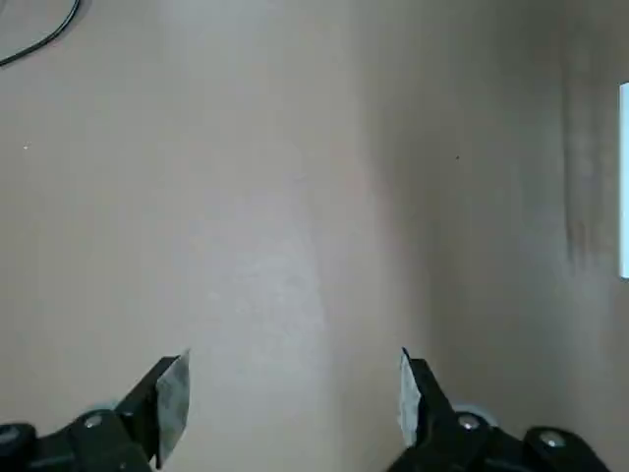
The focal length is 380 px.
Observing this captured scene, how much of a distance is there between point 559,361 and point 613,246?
0.500ft

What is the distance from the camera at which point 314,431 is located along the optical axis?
51.4 centimetres

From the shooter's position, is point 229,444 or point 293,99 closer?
point 293,99

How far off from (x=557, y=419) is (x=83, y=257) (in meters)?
0.651

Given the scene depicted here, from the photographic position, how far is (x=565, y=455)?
83 mm

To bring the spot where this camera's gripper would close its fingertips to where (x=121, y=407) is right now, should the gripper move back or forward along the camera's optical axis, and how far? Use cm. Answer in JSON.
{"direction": "back", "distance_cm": 4.8}

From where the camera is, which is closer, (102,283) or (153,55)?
(153,55)

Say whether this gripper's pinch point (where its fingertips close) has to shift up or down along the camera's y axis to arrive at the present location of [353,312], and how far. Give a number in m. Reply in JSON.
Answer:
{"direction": "down", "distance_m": 0.039}

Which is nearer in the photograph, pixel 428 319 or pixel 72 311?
pixel 428 319

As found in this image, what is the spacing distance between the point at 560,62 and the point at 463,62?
0.105 meters

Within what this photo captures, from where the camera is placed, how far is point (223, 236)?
483mm

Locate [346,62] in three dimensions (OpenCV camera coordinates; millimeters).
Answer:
(35, -207, 438)

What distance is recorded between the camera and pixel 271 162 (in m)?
0.463

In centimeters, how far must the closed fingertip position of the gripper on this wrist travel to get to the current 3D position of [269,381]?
38.2

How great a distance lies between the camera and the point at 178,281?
499 mm

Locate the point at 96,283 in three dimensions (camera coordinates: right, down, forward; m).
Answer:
(-0.295, 0.057, 0.510)

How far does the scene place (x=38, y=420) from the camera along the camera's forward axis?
551 millimetres

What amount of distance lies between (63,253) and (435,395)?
546 mm

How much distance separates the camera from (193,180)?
1.561ft

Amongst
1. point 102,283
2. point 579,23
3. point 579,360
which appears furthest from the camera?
point 102,283

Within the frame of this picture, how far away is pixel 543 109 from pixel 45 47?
598 millimetres

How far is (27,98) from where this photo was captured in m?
0.478

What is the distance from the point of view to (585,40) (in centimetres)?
41.3

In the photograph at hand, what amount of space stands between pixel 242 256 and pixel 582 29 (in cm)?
46.2

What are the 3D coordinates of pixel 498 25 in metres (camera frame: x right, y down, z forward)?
(0.202, -0.239, 0.418)

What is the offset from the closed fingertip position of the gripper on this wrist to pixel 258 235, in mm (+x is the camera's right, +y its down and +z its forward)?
(-64, -58, 323)

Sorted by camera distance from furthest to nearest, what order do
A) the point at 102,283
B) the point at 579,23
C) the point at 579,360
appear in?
the point at 102,283 > the point at 579,360 > the point at 579,23
